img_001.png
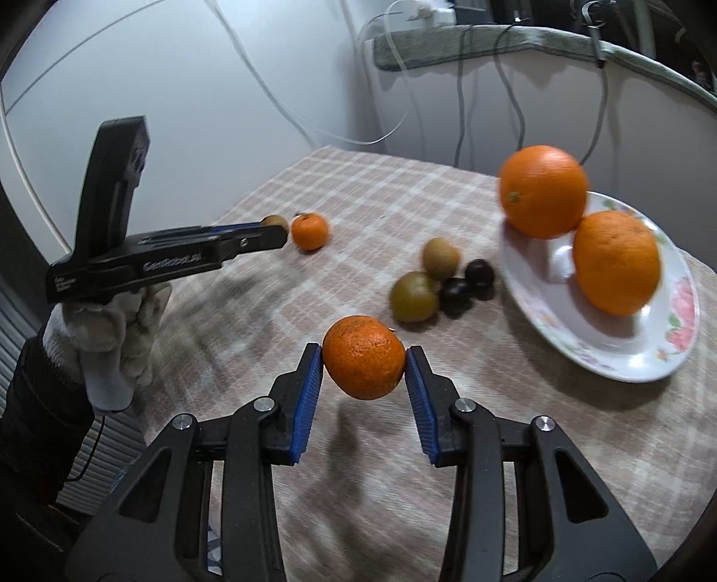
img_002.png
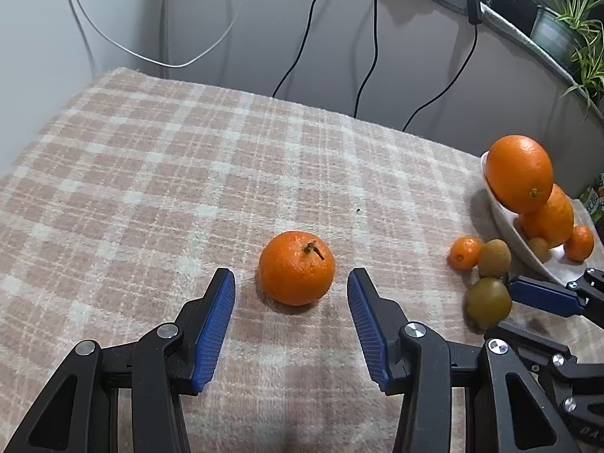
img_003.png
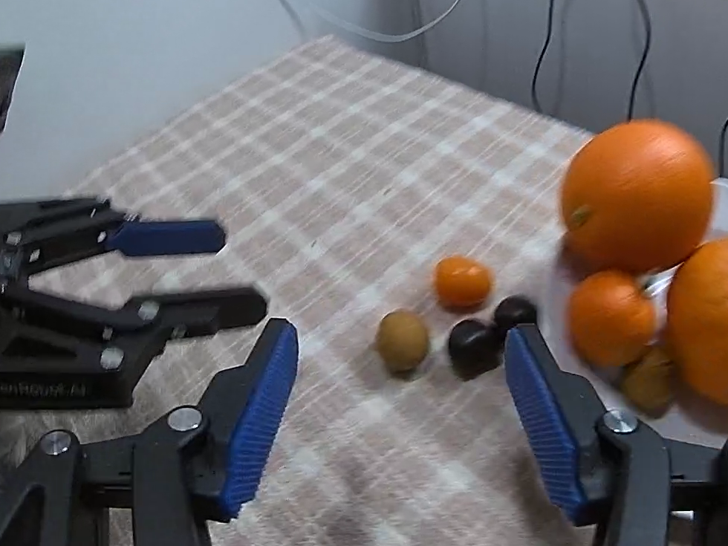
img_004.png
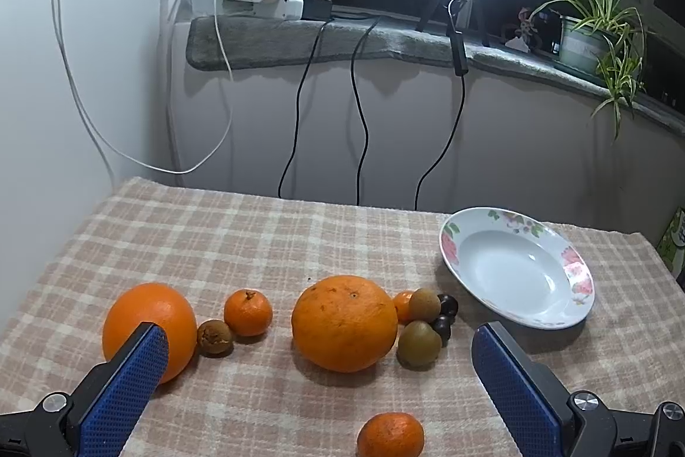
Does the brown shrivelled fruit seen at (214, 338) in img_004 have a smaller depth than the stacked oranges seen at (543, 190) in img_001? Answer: No.
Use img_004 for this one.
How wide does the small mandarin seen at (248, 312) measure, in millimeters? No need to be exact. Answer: 37 mm.
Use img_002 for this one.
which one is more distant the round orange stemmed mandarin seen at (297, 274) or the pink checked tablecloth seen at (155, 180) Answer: The pink checked tablecloth.
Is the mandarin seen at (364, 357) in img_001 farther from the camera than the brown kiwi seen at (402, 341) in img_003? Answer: No.
